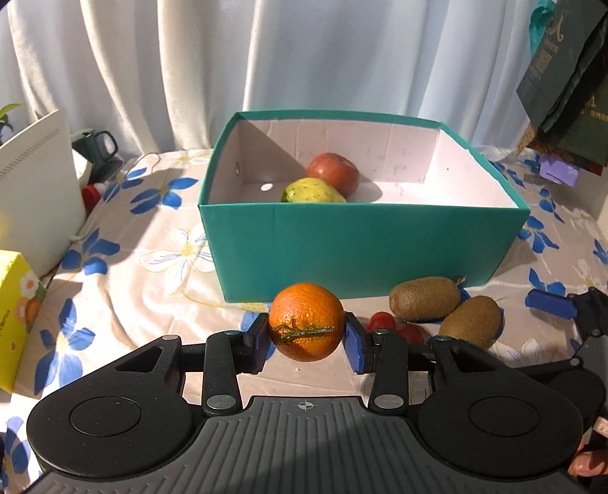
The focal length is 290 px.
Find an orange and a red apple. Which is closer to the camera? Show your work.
Orange: at (307, 314), depth ≈ 12.8 cm
Red apple: at (330, 167), depth ≈ 32.4 cm
Comparison: 12.8 < 32.4
Closer: orange
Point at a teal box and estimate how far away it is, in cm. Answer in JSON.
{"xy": [429, 208], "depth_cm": 18.5}
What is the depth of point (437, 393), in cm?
6.0
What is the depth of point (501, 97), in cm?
43.9
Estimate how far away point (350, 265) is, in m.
0.223
